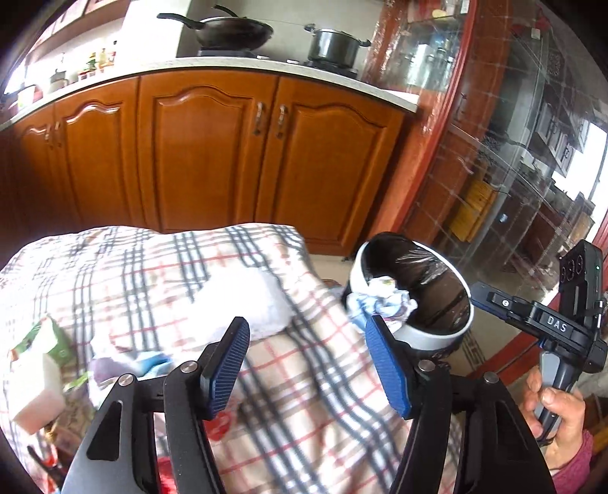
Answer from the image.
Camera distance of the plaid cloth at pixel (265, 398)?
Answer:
0.163 m
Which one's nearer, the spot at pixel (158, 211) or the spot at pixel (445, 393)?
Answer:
The spot at pixel (445, 393)
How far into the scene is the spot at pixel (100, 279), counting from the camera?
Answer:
0.210 m
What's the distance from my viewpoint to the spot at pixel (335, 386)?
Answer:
0.179 m
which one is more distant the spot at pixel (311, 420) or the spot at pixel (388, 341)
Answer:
The spot at pixel (311, 420)
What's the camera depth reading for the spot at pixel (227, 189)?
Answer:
0.757 m
